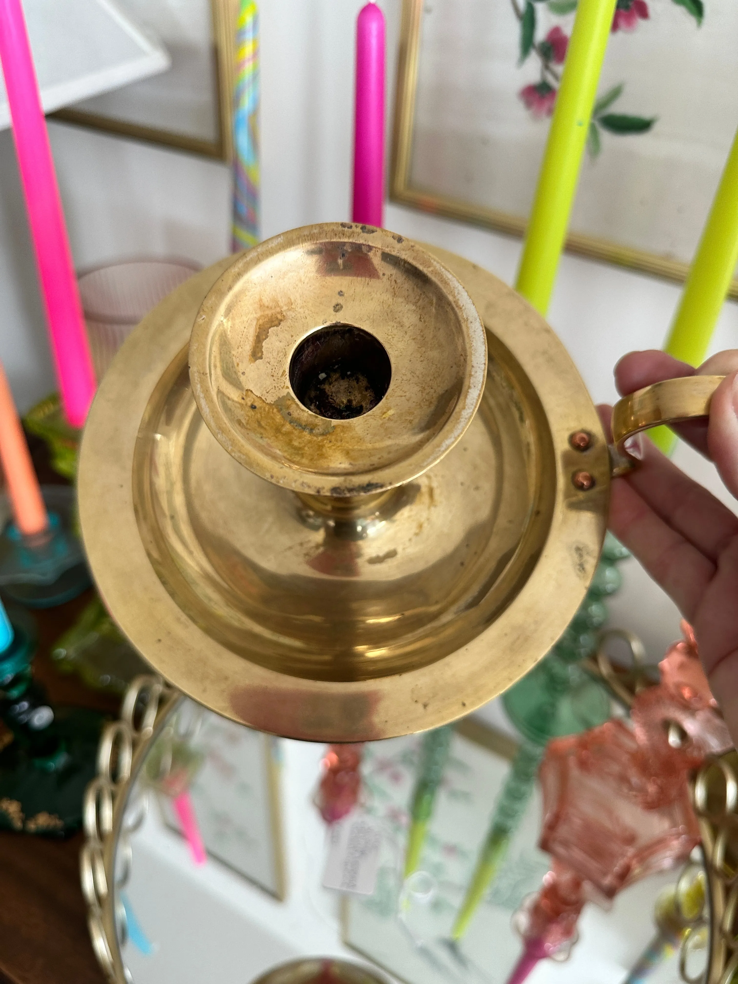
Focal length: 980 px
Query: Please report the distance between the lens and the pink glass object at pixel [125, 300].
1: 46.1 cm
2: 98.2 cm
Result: 1
